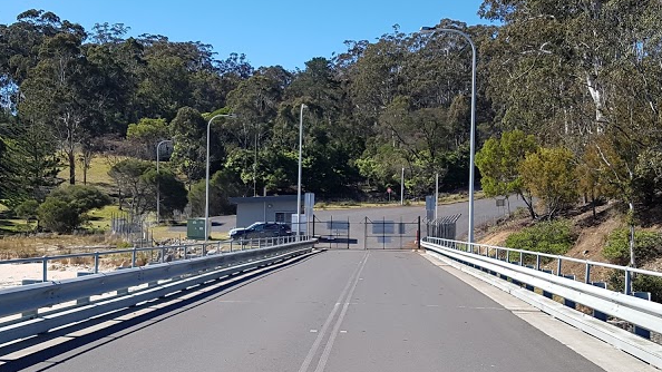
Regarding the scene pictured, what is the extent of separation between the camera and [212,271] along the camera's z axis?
23244mm

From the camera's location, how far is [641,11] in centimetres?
2889

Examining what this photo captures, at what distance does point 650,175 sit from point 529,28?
938cm

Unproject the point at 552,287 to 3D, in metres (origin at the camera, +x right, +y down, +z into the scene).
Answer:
(4.56, 2.10, 16.65)

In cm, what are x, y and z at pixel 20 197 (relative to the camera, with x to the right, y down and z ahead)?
(-2966, 118, 7892)

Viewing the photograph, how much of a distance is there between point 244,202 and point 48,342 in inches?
2609

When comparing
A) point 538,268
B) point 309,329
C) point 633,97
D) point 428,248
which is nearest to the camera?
point 309,329

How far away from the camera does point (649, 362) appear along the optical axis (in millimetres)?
10253

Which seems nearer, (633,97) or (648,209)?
(633,97)

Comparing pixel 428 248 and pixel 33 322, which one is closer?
pixel 33 322

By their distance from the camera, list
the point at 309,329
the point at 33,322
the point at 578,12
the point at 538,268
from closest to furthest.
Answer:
the point at 33,322 → the point at 309,329 → the point at 538,268 → the point at 578,12

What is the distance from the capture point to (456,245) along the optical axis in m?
41.3

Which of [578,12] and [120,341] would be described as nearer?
[120,341]

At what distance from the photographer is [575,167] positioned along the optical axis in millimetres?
41046

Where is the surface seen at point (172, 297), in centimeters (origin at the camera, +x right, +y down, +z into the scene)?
(-359, 254, 1848)

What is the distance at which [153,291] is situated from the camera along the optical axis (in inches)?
655

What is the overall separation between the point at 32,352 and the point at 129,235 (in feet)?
148

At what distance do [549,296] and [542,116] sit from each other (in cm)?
2074

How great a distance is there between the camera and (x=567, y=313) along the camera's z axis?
1503cm

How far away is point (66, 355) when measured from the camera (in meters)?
10.3

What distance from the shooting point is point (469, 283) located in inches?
1024

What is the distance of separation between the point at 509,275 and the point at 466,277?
7734 millimetres

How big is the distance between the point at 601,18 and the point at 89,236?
4178cm
